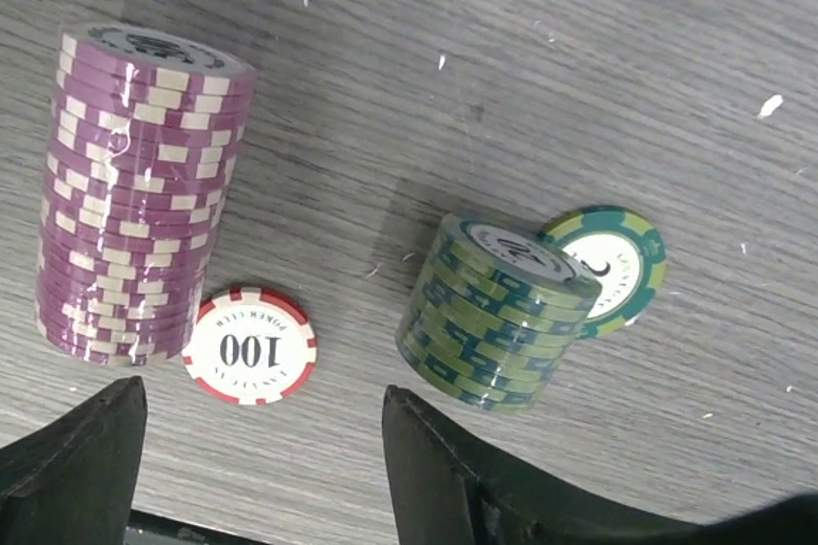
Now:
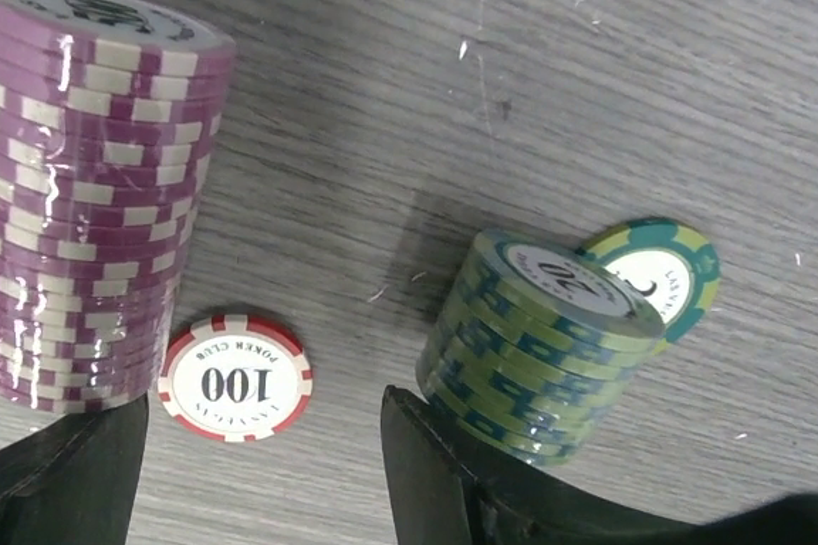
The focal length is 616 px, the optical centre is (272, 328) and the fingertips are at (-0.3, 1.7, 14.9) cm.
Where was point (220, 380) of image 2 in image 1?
[235, 346]
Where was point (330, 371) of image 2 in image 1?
[331, 341]
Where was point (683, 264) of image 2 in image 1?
[632, 247]
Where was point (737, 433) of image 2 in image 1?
[704, 412]
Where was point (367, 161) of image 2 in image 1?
[363, 154]
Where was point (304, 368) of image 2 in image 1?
[309, 336]
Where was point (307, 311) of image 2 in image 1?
[312, 285]
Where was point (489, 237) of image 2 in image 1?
[458, 217]
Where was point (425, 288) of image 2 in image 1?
[413, 267]
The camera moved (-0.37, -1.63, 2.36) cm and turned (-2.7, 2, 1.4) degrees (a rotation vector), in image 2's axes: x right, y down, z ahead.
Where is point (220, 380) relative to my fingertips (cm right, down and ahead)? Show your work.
Match in image 1: (235, 346)
Lens distortion: small
Without the rotation = (235, 346) rotated by (2.7, -2, -1.4) degrees = (213, 318)
Parallax in y = 318 - 380 = -62 px
Pixels from centre = 318 - 328 = -10 px
Depth = (focal length * move down - pixels from centre * move ahead) / parallax = (616 * (-1.63) - (-10) * 2.36) / (-62) = (-1004.08 - (-23.6)) / (-62) = -980.48 / (-62) = 15.8 cm
Right of the camera = (x - centre x) * depth / focal length = (220 - 272) * 15.8 / 616 = -1.3 cm
Down from the camera = (y - centre y) * depth / focal length = (380 - 328) * 15.8 / 616 = 1.3 cm
Offset = (right, down, depth) - fingertips = (-1.3, 1.3, 15.8) - (-0.3, 1.7, 14.9) = (-1.0, -0.4, 0.9) cm
Between the fingers? maybe
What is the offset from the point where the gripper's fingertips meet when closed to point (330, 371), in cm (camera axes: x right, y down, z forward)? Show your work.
Match in image 1: (331, 341)
Lens distortion: small
Without the rotation = (331, 341) rotated by (2.7, -2, -1.4) degrees = (309, 311)
Parallax in y = 311 - 371 = -60 px
Pixels from centre = 311 - 328 = -17 px
Depth = (focal length * move down - pixels from centre * move ahead) / parallax = (616 * (-1.63) - (-17) * 2.36) / (-60) = (-1004.08 - (-40.12)) / (-60) = -963.96 / (-60) = 16.1 cm
Right of the camera = (x - centre x) * depth / focal length = (330 - 272) * 16.1 / 616 = 1.5 cm
Down from the camera = (y - centre y) * depth / focal length = (371 - 328) * 16.1 / 616 = 1.1 cm
Offset = (right, down, depth) - fingertips = (1.5, 1.1, 16.1) - (-0.3, 1.7, 14.9) = (1.8, -0.6, 1.2) cm
Between the fingers? maybe
